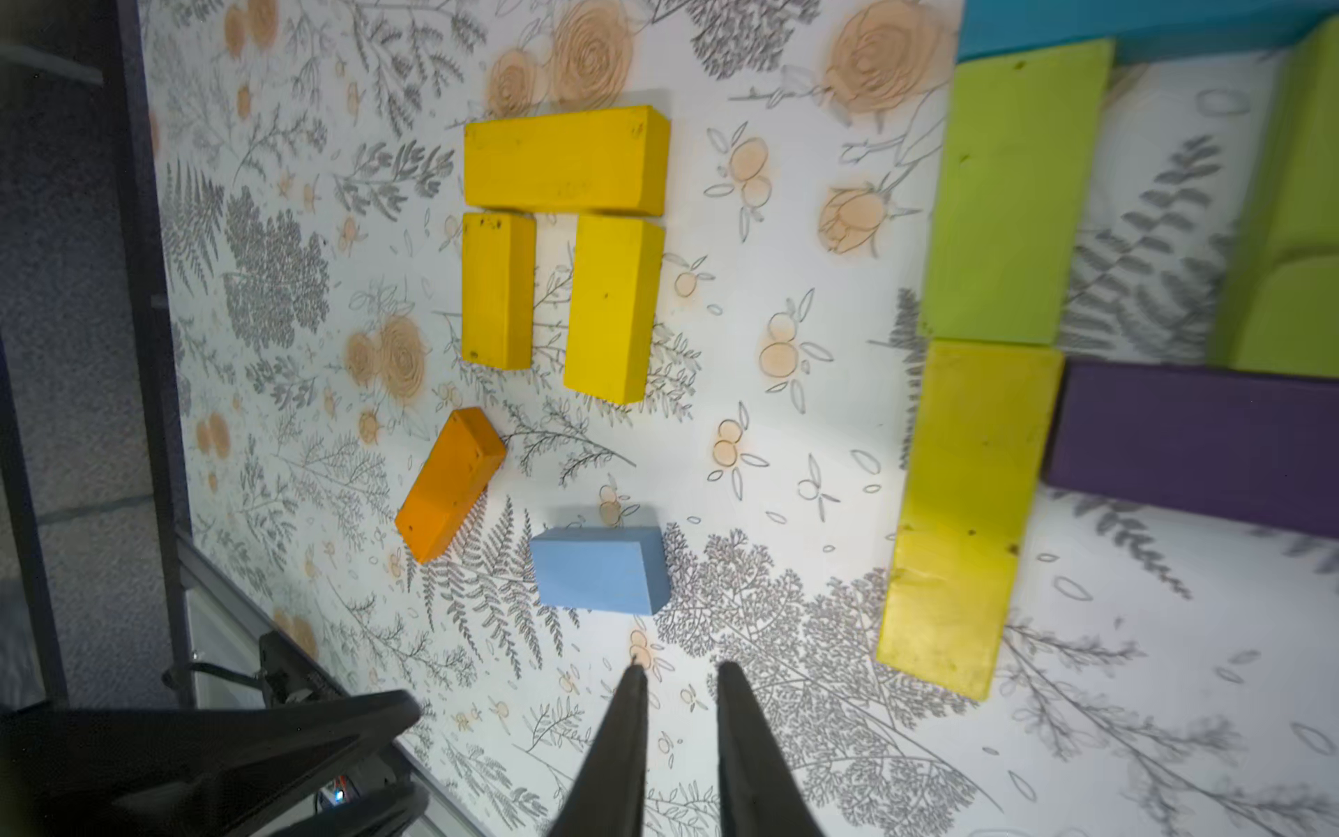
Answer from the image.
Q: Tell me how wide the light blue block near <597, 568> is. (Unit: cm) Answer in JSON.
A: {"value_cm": 3.1}
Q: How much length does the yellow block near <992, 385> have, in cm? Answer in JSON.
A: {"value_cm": 8.7}
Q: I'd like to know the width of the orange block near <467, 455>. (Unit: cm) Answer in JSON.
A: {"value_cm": 3.3}
